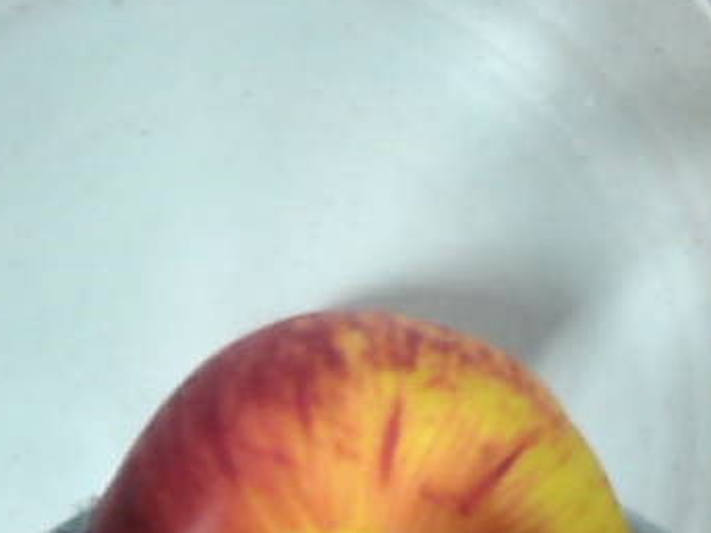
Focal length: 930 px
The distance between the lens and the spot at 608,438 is 6.4 inches.
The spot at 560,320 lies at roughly 6.5 inches from the camera.
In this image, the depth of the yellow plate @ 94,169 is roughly 6.6 inches.
